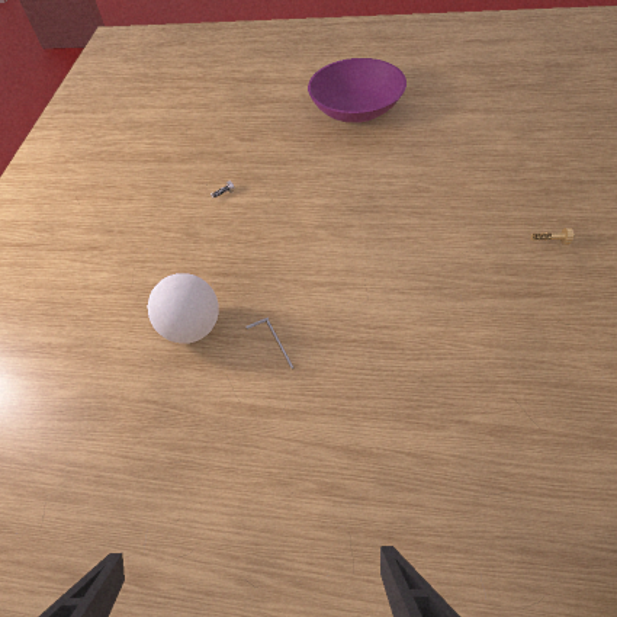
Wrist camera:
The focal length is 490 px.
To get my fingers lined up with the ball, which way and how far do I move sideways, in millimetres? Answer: 64 to the left
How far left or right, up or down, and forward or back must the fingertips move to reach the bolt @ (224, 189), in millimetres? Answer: 48 to the left, 168 up and 392 forward
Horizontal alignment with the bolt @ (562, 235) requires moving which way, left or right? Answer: right
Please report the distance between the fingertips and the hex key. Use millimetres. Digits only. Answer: 271
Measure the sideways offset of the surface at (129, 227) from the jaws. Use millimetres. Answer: 144 to the left
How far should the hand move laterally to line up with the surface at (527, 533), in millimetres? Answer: 166 to the right
